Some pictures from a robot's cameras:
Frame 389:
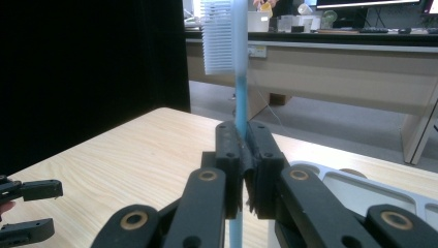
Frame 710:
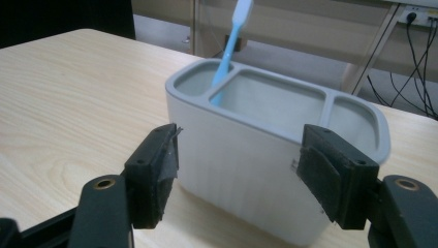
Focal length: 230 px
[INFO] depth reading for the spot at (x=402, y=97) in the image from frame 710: 1.623 meters
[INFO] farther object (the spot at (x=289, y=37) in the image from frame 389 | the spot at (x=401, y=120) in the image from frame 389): The spot at (x=401, y=120) in the image from frame 389
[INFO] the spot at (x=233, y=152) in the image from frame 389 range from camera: 0.080 meters
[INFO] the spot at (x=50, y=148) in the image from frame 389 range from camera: 1.094 meters
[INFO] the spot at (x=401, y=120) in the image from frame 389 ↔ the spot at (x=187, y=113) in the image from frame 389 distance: 2.041 meters
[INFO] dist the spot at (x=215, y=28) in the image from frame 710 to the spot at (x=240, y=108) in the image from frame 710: 1.564 meters
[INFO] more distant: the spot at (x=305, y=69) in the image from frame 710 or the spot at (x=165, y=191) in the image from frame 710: The spot at (x=305, y=69) in the image from frame 710
